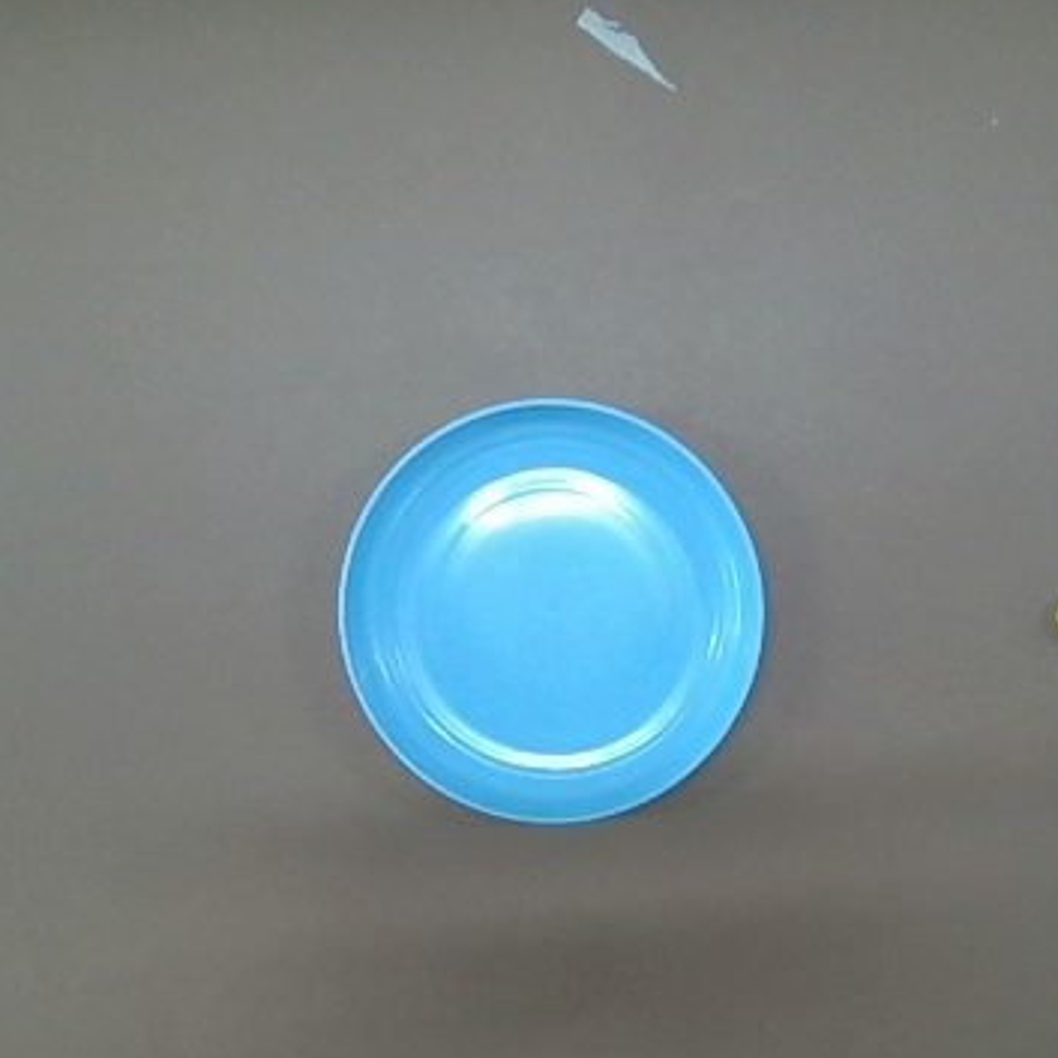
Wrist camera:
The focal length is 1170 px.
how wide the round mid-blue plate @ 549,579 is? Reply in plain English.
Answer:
The round mid-blue plate @ 549,579: about 19.7 cm.
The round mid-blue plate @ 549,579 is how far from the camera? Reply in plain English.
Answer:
Around 55.7 cm.
